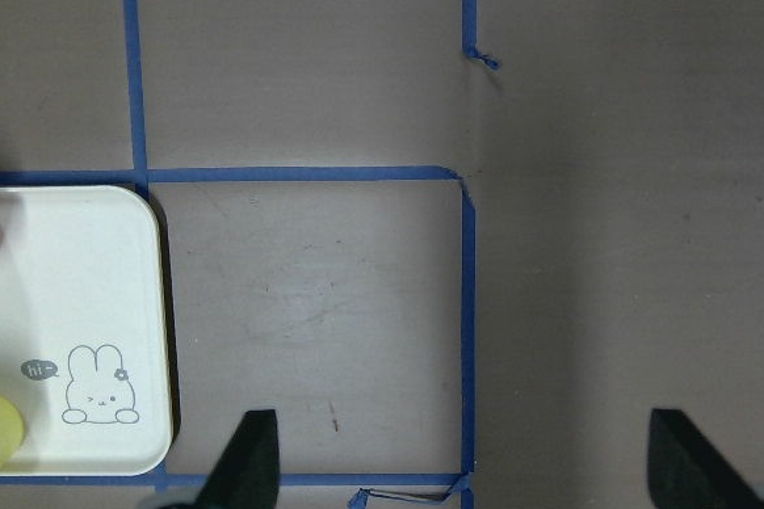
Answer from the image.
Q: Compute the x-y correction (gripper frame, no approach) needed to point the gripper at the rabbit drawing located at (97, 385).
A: left 26.3 cm and down 11.6 cm
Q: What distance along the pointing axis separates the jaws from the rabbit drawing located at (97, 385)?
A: 29.2 cm
